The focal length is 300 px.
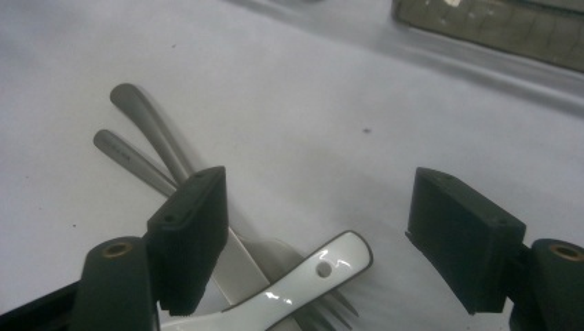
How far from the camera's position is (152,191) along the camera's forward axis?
176 millimetres

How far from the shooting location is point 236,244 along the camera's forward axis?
0.144m

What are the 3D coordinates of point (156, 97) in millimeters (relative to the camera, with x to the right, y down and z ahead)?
(-89, -46, 197)

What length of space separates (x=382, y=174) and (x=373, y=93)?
0.047m

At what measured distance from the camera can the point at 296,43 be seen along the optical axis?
7.31 inches

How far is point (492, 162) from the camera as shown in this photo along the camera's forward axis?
14.0 centimetres

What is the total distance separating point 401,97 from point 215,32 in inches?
5.16

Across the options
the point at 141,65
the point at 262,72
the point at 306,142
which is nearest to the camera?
the point at 306,142

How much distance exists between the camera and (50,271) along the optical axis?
6.84 inches

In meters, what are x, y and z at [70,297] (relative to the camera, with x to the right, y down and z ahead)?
(-0.045, 0.027, 0.061)

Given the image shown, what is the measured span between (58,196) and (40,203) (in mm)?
13

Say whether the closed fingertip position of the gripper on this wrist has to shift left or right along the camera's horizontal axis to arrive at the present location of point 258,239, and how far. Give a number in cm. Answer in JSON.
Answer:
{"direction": "left", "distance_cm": 2.6}

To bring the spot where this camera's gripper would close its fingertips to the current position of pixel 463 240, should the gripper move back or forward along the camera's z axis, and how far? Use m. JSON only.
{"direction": "back", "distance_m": 0.037}

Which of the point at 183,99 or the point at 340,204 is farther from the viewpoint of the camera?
the point at 183,99

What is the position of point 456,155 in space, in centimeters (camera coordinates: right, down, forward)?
(8.0, -0.6, 14.5)

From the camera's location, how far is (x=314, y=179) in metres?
0.156

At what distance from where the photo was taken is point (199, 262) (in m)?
0.075

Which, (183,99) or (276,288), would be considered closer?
(276,288)

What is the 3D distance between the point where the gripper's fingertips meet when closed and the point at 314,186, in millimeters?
43

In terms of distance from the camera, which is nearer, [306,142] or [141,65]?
[306,142]

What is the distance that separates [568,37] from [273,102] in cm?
14.0

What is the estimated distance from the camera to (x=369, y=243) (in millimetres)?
141

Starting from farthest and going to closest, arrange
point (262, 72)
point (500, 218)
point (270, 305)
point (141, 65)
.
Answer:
1. point (141, 65)
2. point (262, 72)
3. point (270, 305)
4. point (500, 218)

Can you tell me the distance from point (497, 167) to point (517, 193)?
0.014 m

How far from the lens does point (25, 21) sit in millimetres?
254

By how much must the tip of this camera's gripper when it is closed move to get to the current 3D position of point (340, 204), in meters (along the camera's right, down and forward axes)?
(0.016, 0.011, 0.037)

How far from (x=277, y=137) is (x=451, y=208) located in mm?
106
